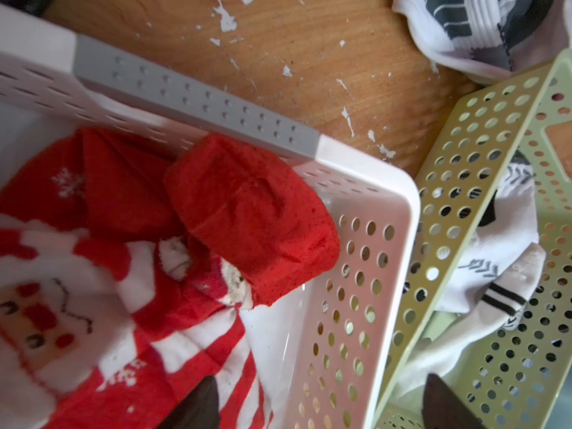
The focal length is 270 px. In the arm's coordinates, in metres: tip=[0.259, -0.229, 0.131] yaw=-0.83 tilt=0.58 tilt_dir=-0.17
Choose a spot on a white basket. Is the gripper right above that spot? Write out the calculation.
White basket: pixel (20, 80)
Where the gripper would land: (258, 307)
Error right in the image ≈ -0.086 m
Error up in the image ≈ 0.099 m
Image right, in the arm's axes = (cos(yaw), sin(yaw)) = (cos(-0.83), sin(-0.83)) = (0.675, -0.738)
Image up, in the arm's axes = (-sin(yaw), cos(yaw)) = (0.738, 0.675)
Move = error right * image right + error up * image up = -0.086 * (0.675, -0.738) + 0.099 * (0.738, 0.675) = (0.015, 0.130) m
New position = tip + move = (0.259, -0.229) + (0.015, 0.130) = (0.274, -0.099) m
Length of the move = sqrt(0.015^2 + 0.130^2) = 0.131 m
Lined up (within 0.02 m)? 0.131 >= 0.02, so no
